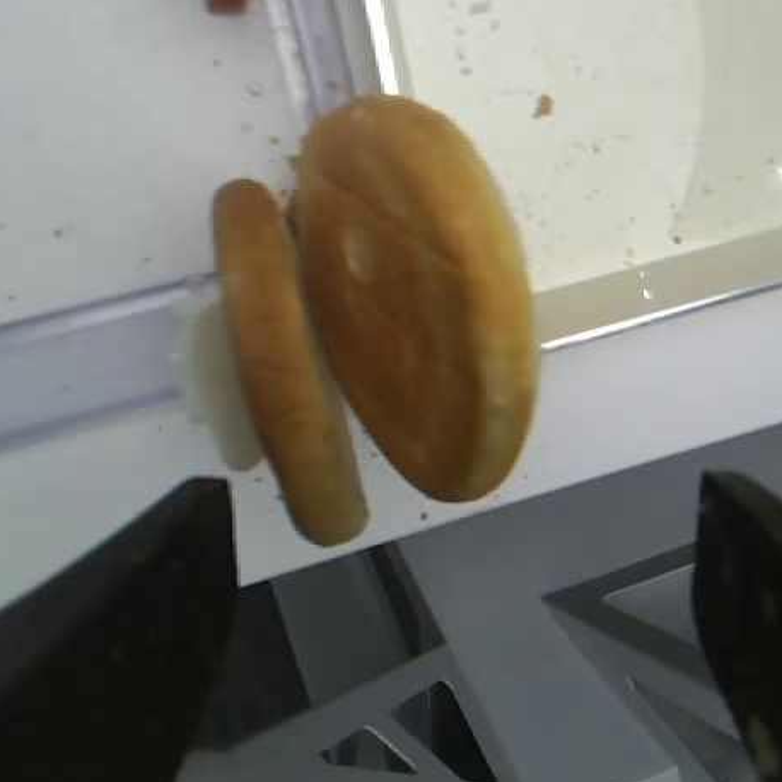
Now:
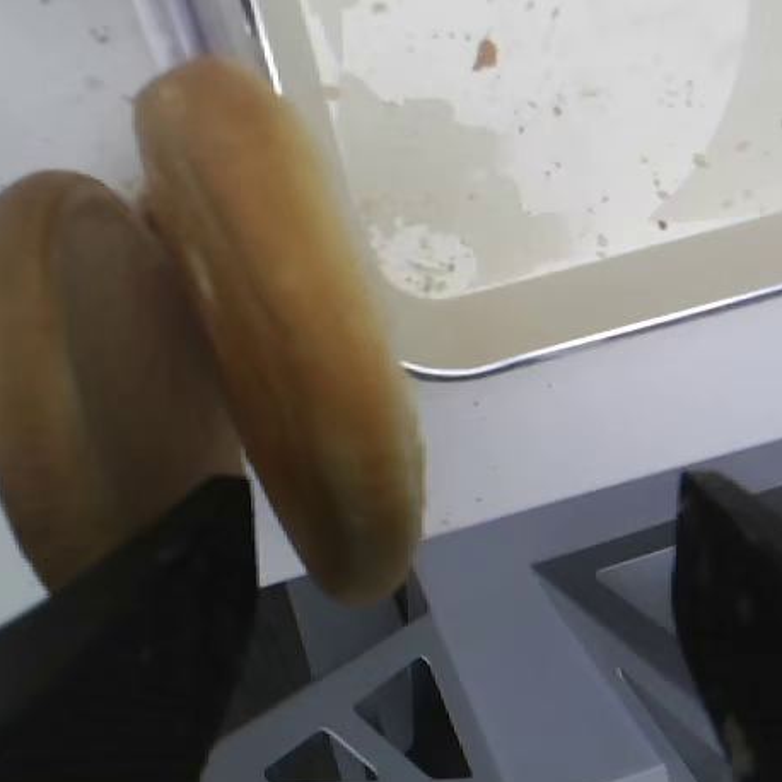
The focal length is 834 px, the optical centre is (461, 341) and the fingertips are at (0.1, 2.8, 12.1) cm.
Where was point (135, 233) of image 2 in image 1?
[287, 234]
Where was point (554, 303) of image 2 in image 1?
[597, 298]
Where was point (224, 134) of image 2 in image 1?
[411, 134]
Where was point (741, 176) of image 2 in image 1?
[739, 201]
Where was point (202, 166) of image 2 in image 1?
[392, 157]
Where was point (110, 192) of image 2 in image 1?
[274, 200]
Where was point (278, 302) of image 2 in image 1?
[453, 240]
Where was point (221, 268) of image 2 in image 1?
[388, 235]
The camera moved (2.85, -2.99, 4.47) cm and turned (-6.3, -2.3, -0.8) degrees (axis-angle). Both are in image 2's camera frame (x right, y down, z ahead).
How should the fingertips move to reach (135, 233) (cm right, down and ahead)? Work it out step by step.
Match in image 1: (287, 234)
Lens distortion: small
Without the rotation = (287, 234) rotated by (6.3, 2.3, 0.8) degrees = (321, 138)
Disparity in x = 321 − 135 = 186 px
Pixels from centre = 321 − 461 = -140 px
Depth = (focal length × move right − pixels from centre × move ahead) ÷ disparity = (834 × 2.85 − (-140) × 4.47) ÷ 186 = (2376.9 − (-625.8)) ÷ 186 = 3002.7 ÷ 186 = 16.1 cm
Right of the camera = (x − centre x) × depth ÷ focal length = (135 − 461) × 16.1 ÷ 834 = -6.3 cm
Down from the camera = (y − centre y) × depth ÷ focal length = (233 − 341) × 16.1 ÷ 834 = -2.1 cm
Offset = (right, down, depth) − fingertips = (-6.3, -2.1, 16.1) − (0.1, 2.8, 12.1) = (-6.4, -4.9, 4.0) cm
Would the fingertips close on that exact spot? no
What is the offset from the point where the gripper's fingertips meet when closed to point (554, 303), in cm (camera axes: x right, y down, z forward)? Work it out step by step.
Match in image 1: (597, 298)
Lens distortion: small
Without the rotation = (597, 298) rotated by (6.3, 2.3, 0.8) degrees = (635, 207)
Disparity in y = 207 − 303 = -96 px
Pixels from centre = 207 − 341 = -134 px
Depth = (focal length × move down − pixels from centre × move ahead) ÷ disparity = (834 × (-2.99) − (-134) × 4.47) ÷ (-96) = (-2493.66 − (-598.98)) ÷ (-96) = -1894.68 ÷ (-96) = 19.7 cm
Right of the camera = (x − centre x) × depth ÷ focal length = (554 − 461) × 19.7 ÷ 834 = 2.2 cm
Down from the camera = (y − centre y) × depth ÷ focal length = (303 − 341) × 19.7 ÷ 834 = -0.9 cm
Offset = (right, down, depth) − fingertips = (2.2, -0.9, 19.7) − (0.1, 2.8, 12.1) = (2.1, -3.7, 7.6) cm
Would the fingertips close on that exact spot? no
